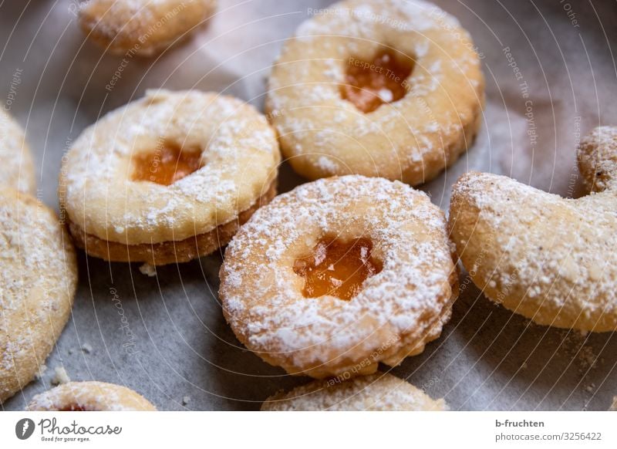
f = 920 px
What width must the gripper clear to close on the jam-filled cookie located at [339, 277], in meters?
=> 0.046 meters
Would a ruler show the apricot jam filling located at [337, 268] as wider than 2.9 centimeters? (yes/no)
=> no
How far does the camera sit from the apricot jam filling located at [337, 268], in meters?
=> 0.190 meters
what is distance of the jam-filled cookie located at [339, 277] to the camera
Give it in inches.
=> 7.4 inches
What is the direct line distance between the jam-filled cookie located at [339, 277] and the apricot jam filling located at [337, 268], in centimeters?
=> 0.2 centimeters
